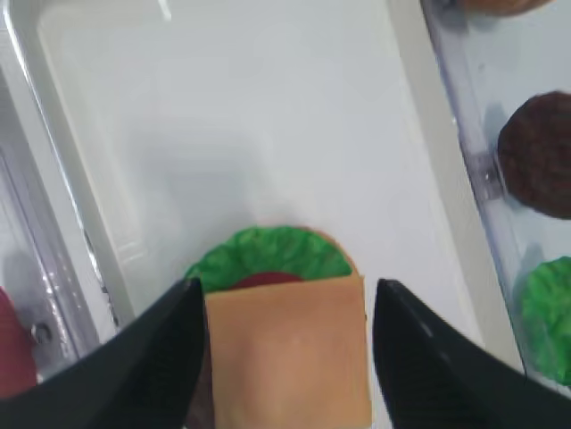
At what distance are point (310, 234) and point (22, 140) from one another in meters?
0.175

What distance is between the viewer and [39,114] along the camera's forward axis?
25.0 centimetres

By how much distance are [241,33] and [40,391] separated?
0.857 ft

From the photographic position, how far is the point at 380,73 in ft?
1.047

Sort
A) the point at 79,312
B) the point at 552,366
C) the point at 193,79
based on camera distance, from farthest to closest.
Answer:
the point at 552,366 → the point at 193,79 → the point at 79,312

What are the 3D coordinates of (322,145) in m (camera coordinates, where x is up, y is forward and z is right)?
(0.034, 0.304, 0.025)

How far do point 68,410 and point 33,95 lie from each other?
0.236 m

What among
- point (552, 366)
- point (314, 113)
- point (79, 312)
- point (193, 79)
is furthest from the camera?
point (552, 366)

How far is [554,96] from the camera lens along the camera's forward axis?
291 mm

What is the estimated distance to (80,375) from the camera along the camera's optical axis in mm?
72

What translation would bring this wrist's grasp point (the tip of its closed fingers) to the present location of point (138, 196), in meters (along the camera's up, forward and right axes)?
(0.027, 0.145, -0.091)

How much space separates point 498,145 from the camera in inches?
13.50

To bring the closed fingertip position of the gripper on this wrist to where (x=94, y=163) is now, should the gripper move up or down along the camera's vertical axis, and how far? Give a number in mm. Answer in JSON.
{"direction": "up", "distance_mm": 46}

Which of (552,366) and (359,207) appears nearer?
(359,207)

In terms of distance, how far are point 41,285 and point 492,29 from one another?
1.205 feet

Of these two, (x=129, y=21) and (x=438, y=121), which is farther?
(x=438, y=121)

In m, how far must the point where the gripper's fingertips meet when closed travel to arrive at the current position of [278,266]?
0.150

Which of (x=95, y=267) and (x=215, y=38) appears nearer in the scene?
(x=95, y=267)

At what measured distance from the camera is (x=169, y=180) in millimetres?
272

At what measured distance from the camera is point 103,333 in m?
0.254

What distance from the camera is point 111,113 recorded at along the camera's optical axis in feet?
0.863

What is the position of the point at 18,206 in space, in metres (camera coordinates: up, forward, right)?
(-0.006, 0.246, -0.149)

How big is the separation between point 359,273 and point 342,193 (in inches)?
2.28

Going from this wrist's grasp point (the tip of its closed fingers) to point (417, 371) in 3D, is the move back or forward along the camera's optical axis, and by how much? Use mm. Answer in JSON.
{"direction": "back", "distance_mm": 35}

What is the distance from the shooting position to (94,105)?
26.0cm

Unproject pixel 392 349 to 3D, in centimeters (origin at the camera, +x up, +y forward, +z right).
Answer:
(-3.6, 10.1, 2.4)

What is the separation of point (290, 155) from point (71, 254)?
14.6cm
